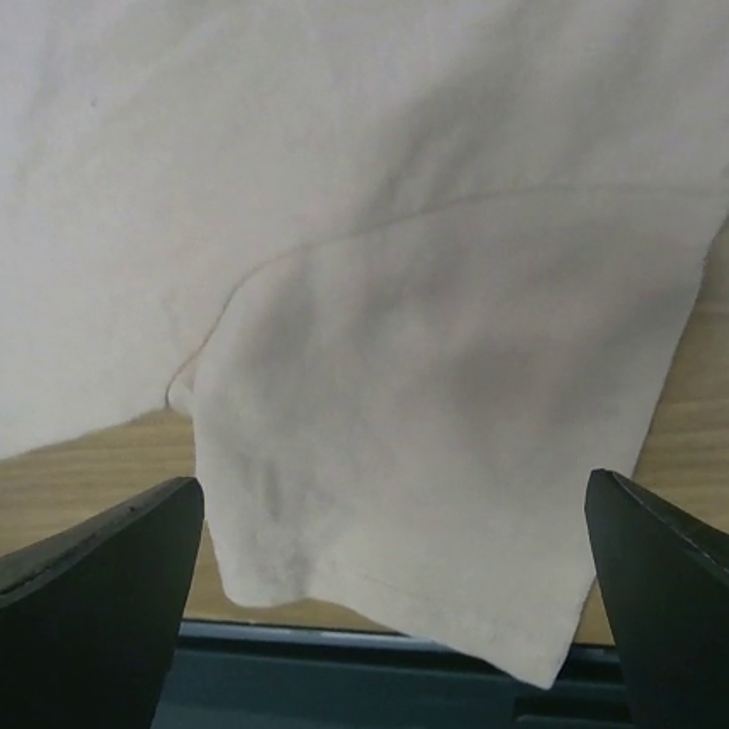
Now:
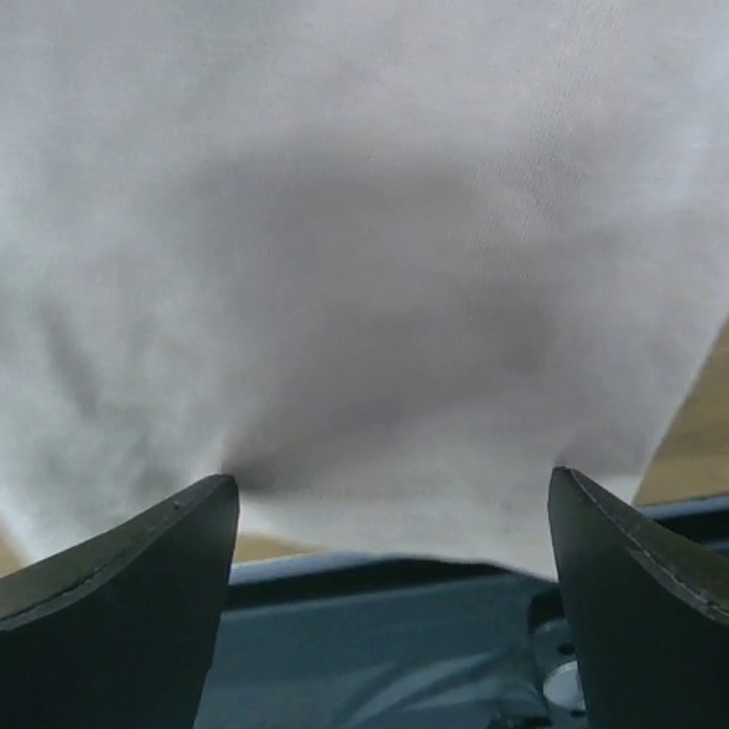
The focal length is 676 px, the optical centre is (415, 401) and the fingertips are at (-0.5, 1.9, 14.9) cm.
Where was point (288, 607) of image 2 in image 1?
[356, 667]
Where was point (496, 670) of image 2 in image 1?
out of view
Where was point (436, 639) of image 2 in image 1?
[451, 716]
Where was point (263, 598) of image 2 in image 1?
[341, 658]
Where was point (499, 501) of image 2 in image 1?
[509, 619]
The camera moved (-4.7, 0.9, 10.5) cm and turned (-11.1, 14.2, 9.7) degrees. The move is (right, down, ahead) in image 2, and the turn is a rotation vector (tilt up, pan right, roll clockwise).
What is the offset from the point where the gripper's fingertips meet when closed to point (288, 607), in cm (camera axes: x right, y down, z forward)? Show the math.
Same point in image 1: (356, 667)
Lens distortion: small
Without the rotation = (356, 667) rotated by (11.1, -14.2, -9.7) degrees = (224, 553)
Shift in x = 224 - 288 = -64 px
Pixels from centre = 224 - 415 = -191 px
Depth = (focal length · move right - pixels from centre · move ahead) / shift = (676 · (-4.7) - (-191) · 10.5) / (-64) = (-3177.2 - (-2005.5)) / (-64) = -1171.7 / (-64) = 18.3 cm
Right of the camera = (x - centre x) · depth / focal length = (288 - 415) · 18.3 / 676 = -3.4 cm
Down from the camera = (y - centre y) · depth / focal length = (607 - 401) · 18.3 / 676 = 5.6 cm
Offset = (right, down, depth) - fingertips = (-3.4, 5.6, 18.3) - (-0.5, 1.9, 14.9) = (-2.9, 3.7, 3.4) cm
Between the fingers? no
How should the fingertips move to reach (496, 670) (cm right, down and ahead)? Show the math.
Same point in image 1: out of view, so can't triangulate
Estimated depth ≈ 21.2 cm
Right of the camera = (x - centre x) · depth / focal length = (496 - 415) · 21.2 / 676 = 2.5 cm
Down from the camera = (y - centre y) · depth / focal length = (670 - 401) · 21.2 / 676 = 8.4 cm
Offset = (right, down, depth) - fingertips = (2.5, 8.4, 21.2) - (-0.5, 1.9, 14.9) = (3.0, 6.5, 6.3) cm
Between the fingers? no
